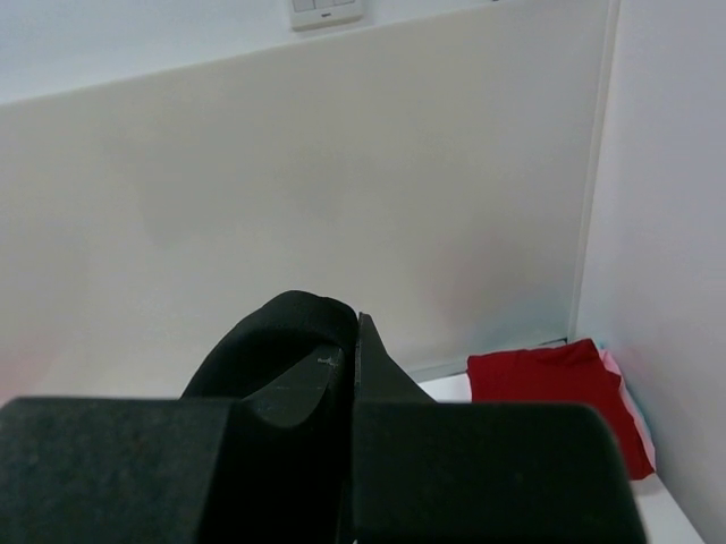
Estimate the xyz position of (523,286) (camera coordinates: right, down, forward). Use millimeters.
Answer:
(244, 28, 721)

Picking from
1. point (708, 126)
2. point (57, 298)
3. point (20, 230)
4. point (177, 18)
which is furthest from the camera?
point (57, 298)

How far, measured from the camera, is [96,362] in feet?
2.270

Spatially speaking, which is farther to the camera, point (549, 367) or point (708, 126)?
point (549, 367)

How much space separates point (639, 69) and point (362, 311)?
1.565 ft

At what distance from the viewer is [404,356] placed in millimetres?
777

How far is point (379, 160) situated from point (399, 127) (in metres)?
0.048

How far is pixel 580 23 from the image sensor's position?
507mm

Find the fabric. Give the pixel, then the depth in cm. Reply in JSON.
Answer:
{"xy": [272, 329], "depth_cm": 12.3}

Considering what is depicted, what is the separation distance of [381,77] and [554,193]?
296mm

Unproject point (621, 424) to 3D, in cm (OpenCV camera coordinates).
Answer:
(30.7, 19.3, 54.6)

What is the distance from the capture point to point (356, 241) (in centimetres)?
63.1

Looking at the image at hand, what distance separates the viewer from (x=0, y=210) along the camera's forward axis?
0.537m

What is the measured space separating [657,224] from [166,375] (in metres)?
0.739

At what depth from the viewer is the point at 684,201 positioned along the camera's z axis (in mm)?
461

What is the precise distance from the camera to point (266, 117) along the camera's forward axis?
1.699 ft

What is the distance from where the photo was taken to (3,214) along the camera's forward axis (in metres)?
0.541

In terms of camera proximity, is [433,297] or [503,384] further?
[433,297]
